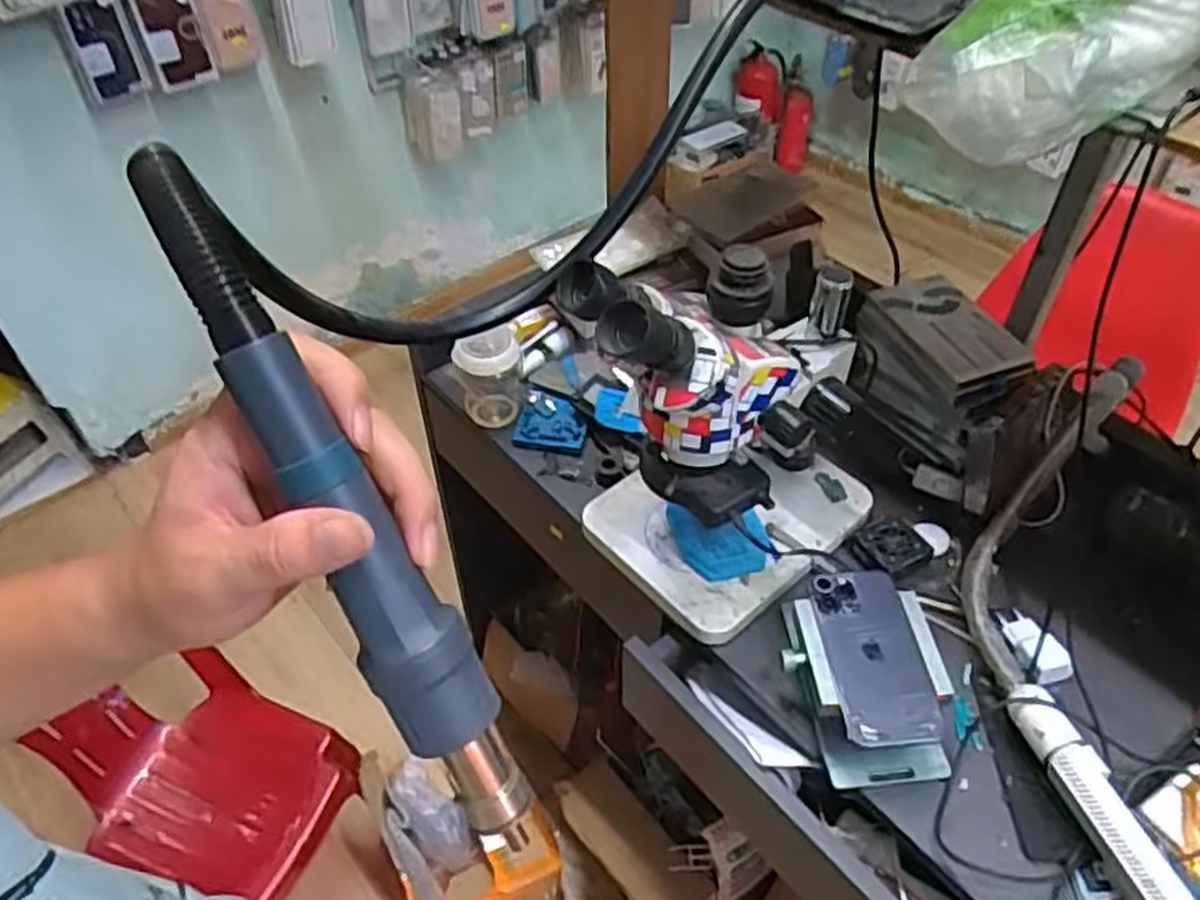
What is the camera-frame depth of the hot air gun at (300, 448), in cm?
31.3
